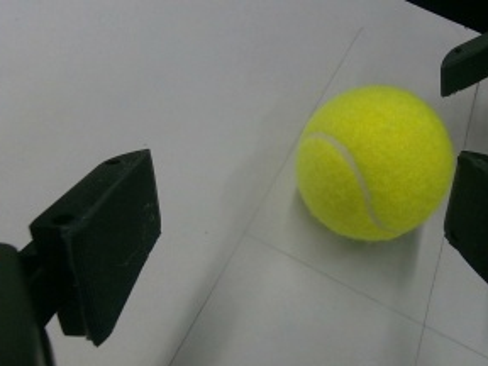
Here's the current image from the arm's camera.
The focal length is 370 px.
- Give your best guess for how wide the yellow tennis ball is. Answer in cm.
- That'd be about 6.2 centimeters.
- What's the camera depth reading for the yellow tennis ball? Answer in cm.
- I'd estimate 13.2 centimeters.
